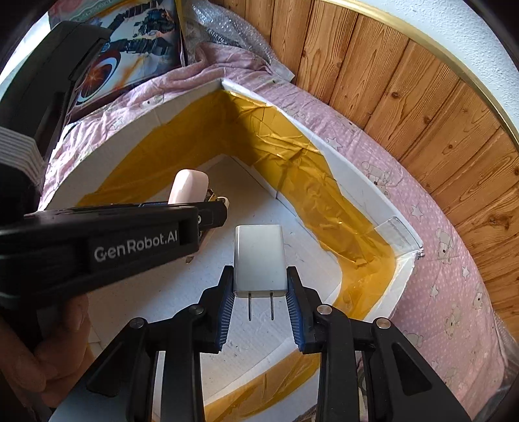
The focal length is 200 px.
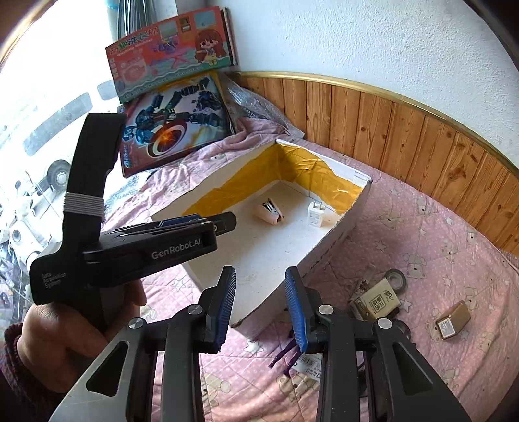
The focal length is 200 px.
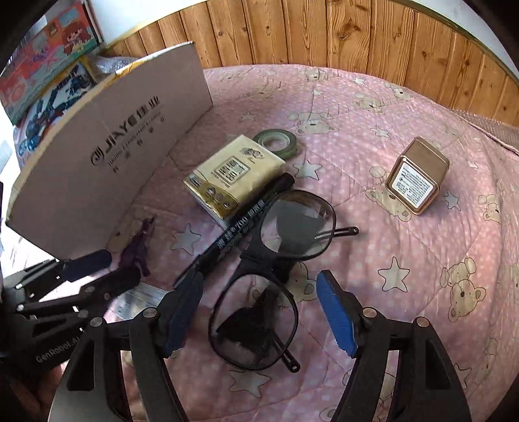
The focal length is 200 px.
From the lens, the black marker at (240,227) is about 15.2 centimetres away.
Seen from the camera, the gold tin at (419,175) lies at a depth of 12.3 centimetres.
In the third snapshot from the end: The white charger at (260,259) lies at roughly 11.3 centimetres from the camera.
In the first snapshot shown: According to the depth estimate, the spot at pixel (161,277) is 19.6 centimetres from the camera.
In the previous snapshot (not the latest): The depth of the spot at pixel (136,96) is 55.6 centimetres.
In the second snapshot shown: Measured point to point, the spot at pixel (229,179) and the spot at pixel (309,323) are 34.1 centimetres apart.
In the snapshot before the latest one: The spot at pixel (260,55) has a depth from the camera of 52.7 centimetres.
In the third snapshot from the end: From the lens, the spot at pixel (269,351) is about 17.5 centimetres away.
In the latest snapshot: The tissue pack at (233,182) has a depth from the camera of 15.5 centimetres.
